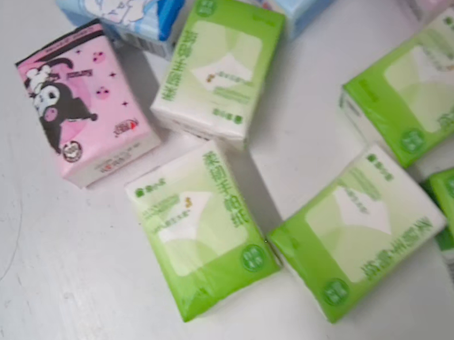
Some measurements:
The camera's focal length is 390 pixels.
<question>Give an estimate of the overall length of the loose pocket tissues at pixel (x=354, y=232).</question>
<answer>2.8 inches</answer>
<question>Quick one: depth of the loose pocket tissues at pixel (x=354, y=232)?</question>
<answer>7.5 inches</answer>
